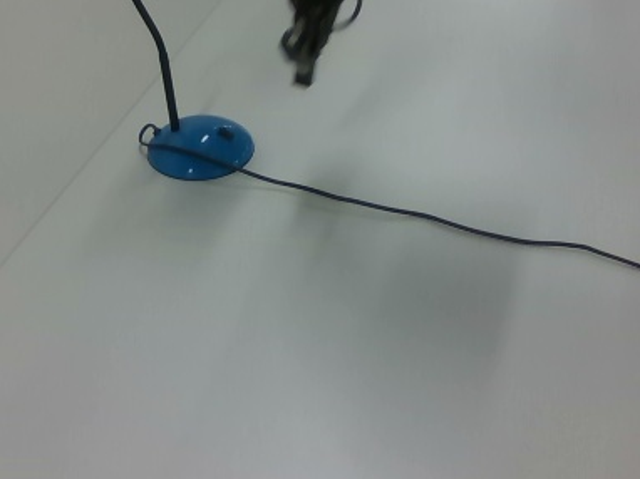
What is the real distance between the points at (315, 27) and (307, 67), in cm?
6.0
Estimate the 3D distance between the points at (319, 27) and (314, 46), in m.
0.028
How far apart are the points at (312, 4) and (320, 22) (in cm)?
3.5
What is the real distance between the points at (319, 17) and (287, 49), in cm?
5.0
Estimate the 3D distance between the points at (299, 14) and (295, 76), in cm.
10.0
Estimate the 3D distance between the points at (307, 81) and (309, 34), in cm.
8.1
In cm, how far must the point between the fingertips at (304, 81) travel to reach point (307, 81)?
1.2
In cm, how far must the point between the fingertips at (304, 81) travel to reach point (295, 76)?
2.1
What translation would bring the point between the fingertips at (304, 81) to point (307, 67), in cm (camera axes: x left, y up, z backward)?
-0.1, 1.2, 3.1
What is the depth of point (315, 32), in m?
1.162
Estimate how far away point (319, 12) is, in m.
1.148
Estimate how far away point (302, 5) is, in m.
1.125
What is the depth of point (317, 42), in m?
1.170
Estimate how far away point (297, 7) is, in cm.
113.0
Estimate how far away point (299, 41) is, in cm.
113.0
